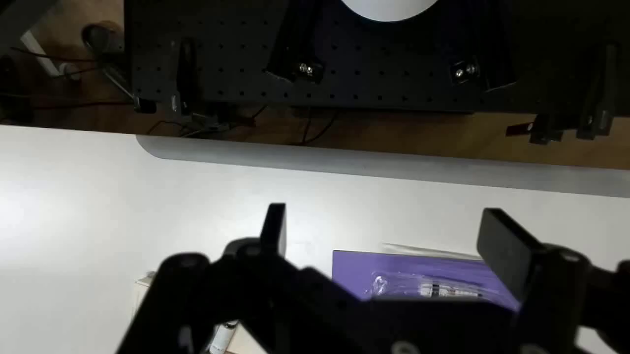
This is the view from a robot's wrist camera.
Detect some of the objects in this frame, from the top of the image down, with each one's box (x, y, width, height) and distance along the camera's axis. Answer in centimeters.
- black perforated metal panel: [126, 0, 504, 113], 48.3 cm
- purple folder: [332, 250, 187, 60], 53.3 cm
- clear plastic bag: [366, 271, 151, 37], 52.7 cm

